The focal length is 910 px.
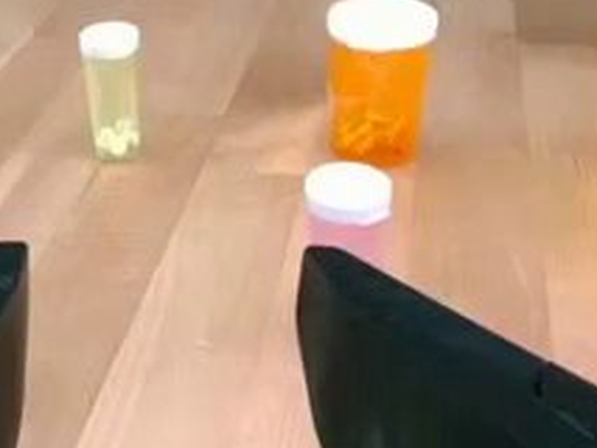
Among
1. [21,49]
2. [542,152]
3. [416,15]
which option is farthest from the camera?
[21,49]

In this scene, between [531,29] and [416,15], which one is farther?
[531,29]

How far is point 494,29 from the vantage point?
1.821ft

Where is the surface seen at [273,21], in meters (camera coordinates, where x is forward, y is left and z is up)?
(0.565, 0.017, 0.126)

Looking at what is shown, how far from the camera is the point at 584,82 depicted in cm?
49.8

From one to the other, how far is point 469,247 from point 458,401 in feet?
1.025

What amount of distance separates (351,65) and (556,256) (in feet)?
0.361

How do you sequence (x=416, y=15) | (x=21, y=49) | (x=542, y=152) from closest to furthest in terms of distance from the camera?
1. (x=416, y=15)
2. (x=542, y=152)
3. (x=21, y=49)

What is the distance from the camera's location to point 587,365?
332mm

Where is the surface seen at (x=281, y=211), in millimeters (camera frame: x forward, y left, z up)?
(399, 9, 6)

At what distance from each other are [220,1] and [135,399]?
35.2 centimetres

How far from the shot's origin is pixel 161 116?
1.525 feet

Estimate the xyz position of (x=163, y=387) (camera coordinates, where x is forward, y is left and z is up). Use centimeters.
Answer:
(31.0, 4.6, -5.5)

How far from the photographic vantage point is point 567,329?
0.346 meters

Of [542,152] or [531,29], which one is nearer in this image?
[542,152]

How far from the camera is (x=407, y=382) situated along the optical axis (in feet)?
0.267

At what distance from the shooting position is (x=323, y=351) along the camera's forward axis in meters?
0.100

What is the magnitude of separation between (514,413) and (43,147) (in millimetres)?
394

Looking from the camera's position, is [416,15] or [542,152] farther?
[542,152]

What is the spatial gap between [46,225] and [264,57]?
7.55 inches

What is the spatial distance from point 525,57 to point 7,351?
47.6 cm

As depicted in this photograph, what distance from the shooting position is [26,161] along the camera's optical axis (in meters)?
0.425

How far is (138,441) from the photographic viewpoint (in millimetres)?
292
